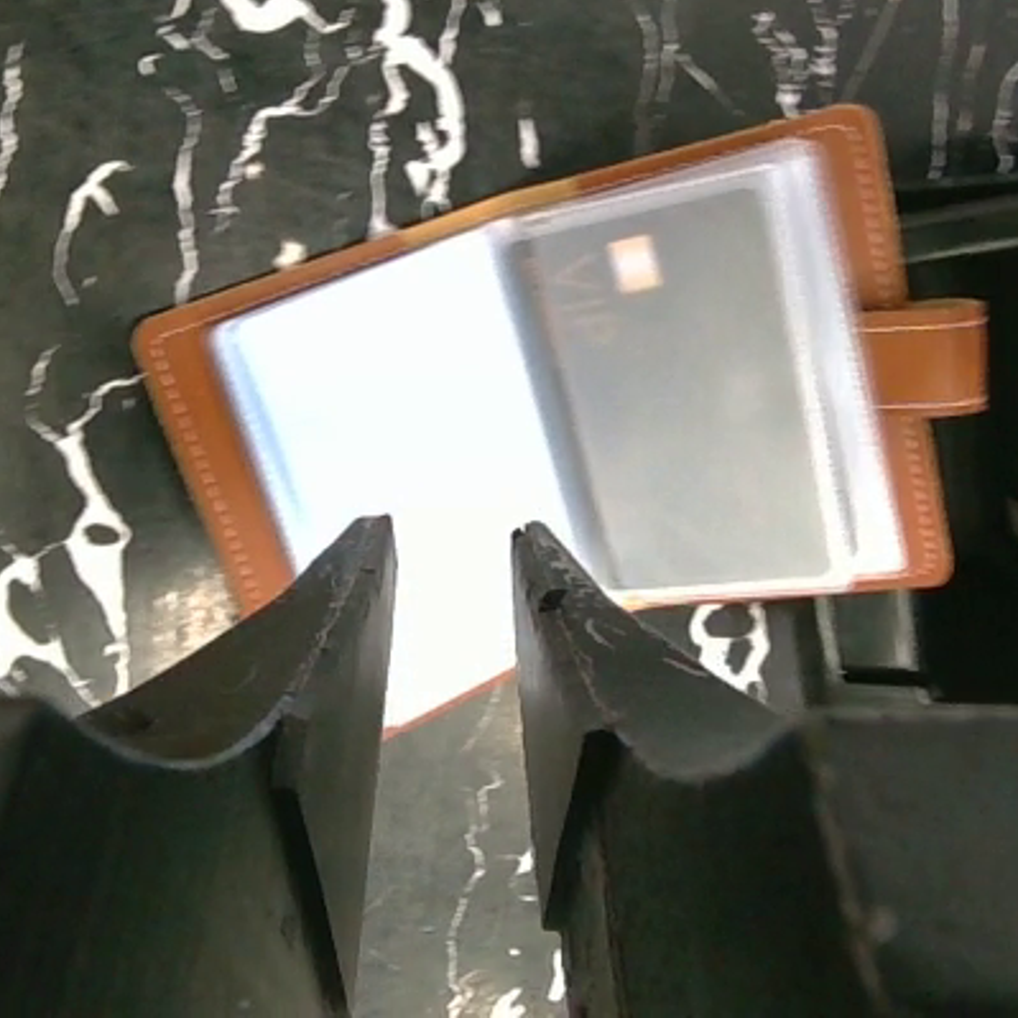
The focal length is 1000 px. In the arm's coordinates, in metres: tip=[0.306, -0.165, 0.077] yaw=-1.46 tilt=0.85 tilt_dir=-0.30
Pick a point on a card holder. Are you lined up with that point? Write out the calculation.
Card holder: at (927, 348)
Where the gripper would land if lowered vertically: (336, 482)
Offset right in the picture: about 0.104 m
Offset up in the picture: about 0.029 m
Picture right, in the arm's axes = (cos(yaw), sin(yaw)) = (cos(-1.46), sin(-1.46)) = (0.111, -0.994)
Picture up, in the arm's axes = (-sin(yaw), cos(yaw)) = (0.994, 0.111)
Move = offset right * picture right + offset up * picture up = 0.104 * (0.111, -0.994) + 0.029 * (0.994, 0.111) = (0.040, -0.100) m
New position = tip + move = (0.306, -0.165) + (0.040, -0.100) = (0.346, -0.265) m
Length of the move = sqrt(0.040^2 + (-0.100)^2) = 0.108 m
Lined up (within 0.02 m)? 0.108 >= 0.02, so no
